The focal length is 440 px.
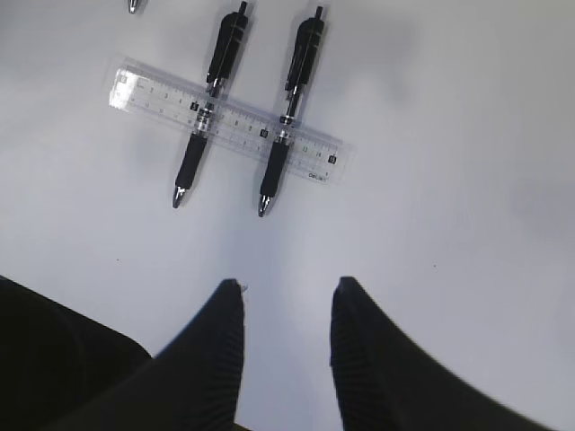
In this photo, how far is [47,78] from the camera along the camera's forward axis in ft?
1.013

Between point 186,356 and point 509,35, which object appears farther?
point 509,35

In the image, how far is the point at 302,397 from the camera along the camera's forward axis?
33.6 centimetres

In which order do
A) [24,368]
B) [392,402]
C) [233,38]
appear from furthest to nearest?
[24,368] → [233,38] → [392,402]

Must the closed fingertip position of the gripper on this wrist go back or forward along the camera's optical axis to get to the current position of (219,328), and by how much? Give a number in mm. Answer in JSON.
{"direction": "back", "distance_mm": 32}

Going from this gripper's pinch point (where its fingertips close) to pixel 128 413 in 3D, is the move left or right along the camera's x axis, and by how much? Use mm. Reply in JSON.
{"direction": "left", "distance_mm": 22}

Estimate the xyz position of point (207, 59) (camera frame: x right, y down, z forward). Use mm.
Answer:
(-57, -96, 306)

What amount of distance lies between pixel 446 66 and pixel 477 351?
0.207 m

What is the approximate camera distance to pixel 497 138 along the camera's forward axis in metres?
0.309

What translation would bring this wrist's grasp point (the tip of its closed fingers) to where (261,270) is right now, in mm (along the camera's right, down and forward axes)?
(-19, 28, 203)

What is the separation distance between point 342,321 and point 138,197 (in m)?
0.251

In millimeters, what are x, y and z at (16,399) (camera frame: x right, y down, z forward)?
(-207, 153, 337)

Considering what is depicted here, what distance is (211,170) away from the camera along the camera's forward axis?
0.315m

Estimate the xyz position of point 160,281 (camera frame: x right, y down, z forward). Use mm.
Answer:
(-95, 61, 326)

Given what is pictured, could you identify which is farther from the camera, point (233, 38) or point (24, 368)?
point (24, 368)

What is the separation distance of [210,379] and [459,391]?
0.040 m

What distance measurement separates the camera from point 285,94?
30.8cm

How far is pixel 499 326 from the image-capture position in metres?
0.325

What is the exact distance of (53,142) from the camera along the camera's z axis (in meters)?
0.314

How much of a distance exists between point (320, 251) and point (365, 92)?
11.8 cm

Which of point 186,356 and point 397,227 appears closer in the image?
point 186,356

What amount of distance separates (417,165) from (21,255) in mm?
294

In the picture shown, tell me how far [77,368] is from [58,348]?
0.021 meters

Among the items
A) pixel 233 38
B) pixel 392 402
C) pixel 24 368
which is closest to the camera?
pixel 392 402

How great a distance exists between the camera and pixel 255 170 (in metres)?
0.314

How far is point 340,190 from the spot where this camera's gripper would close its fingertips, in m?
0.201

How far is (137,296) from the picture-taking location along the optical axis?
32.8 centimetres
